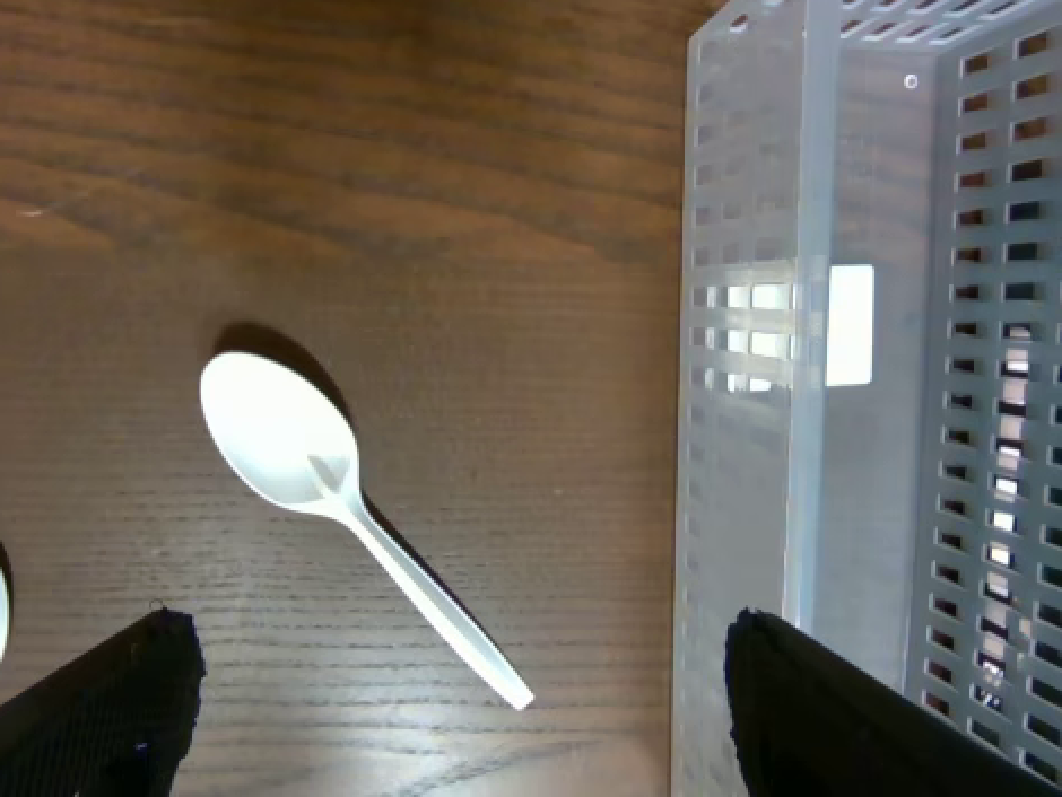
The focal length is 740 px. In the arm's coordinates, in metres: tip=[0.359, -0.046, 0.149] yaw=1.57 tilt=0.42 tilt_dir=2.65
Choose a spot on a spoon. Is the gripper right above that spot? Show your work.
Spoon: at (281, 432)
Going straight down, the gripper lands at: (359, 451)
Error right in the image ≈ -0.025 m
Error up in the image ≈ 0.007 m
Image right, in the arm's axes = (cos(yaw), sin(yaw)) = (cos(1.57), sin(1.57)) = (0.001, 1.000)
Image up, in the arm's axes = (-sin(yaw), cos(yaw)) = (-1.000, 0.001)
Move = error right * image right + error up * image up = -0.025 * (0.001, 1.000) + 0.007 * (-1.000, 0.001) = (-0.007, -0.025) m
New position = tip + move = (0.359, -0.046) + (-0.007, -0.025) = (0.352, -0.071) m
Distance to move = sqrt((-0.007)^2 + (-0.025)^2) = 0.026 m
Lined up (within 0.02 m)? 0.026 >= 0.02, so no
